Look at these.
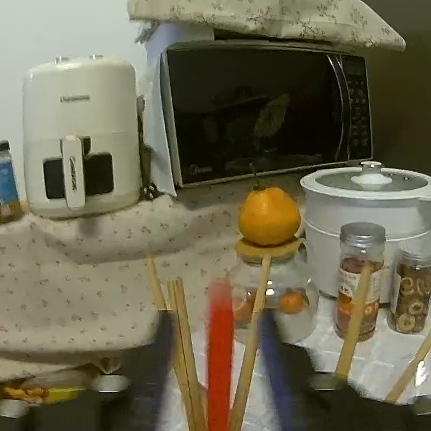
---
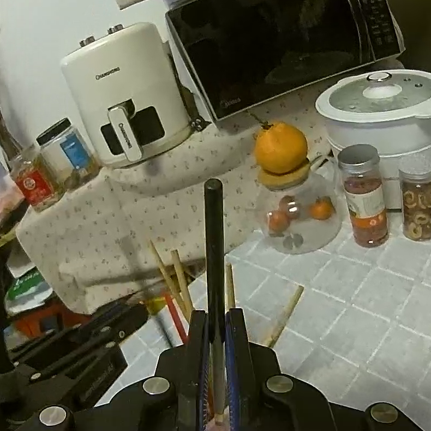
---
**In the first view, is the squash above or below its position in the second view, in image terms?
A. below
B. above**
A

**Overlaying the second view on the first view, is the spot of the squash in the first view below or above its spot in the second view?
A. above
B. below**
B

